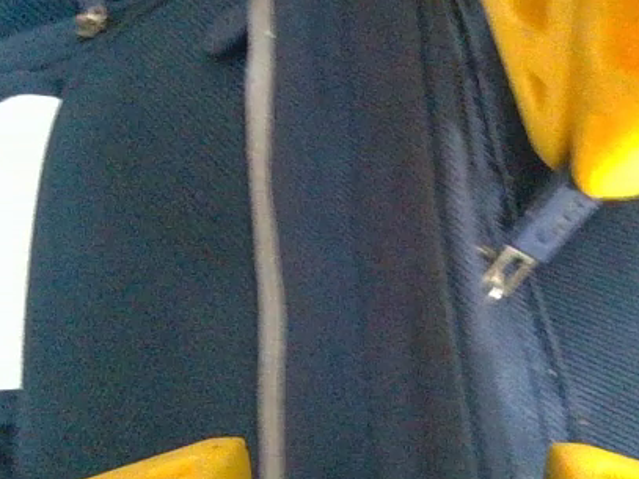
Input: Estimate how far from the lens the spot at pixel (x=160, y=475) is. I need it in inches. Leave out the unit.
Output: 3.2
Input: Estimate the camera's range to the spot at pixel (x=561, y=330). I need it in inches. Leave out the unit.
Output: 4.3
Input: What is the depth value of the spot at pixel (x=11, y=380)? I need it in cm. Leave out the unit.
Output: 19.6
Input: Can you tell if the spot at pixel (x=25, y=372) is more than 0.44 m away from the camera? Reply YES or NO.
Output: NO
